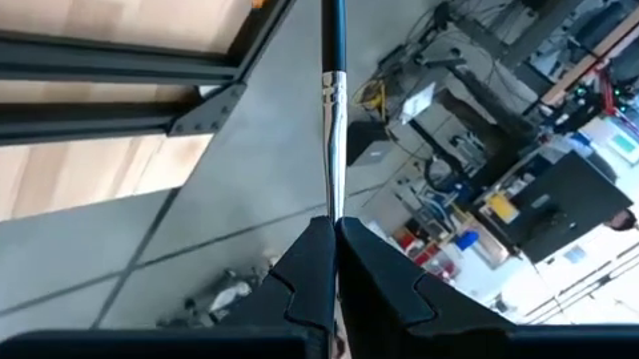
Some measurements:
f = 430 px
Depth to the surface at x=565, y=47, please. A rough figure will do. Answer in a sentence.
Relative to the camera, the surface at x=565, y=47 sits at a depth of 2.6 m.
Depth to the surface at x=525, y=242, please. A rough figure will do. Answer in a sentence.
Relative to the camera, the surface at x=525, y=242 sits at a depth of 2.8 m.
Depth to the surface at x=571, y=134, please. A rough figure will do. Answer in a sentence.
Relative to the camera, the surface at x=571, y=134 sits at a depth of 2.8 m.
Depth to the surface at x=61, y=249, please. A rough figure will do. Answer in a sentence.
Relative to the camera, the surface at x=61, y=249 sits at a depth of 2.0 m.
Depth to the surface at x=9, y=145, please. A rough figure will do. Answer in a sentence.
Relative to the camera, the surface at x=9, y=145 sits at a depth of 0.3 m.
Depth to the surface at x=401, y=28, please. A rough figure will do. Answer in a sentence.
Relative to the camera, the surface at x=401, y=28 sits at a depth of 2.5 m.
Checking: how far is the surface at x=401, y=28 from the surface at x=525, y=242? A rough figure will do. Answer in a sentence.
The real-world distance between the surface at x=401, y=28 and the surface at x=525, y=242 is approximately 1.5 m.
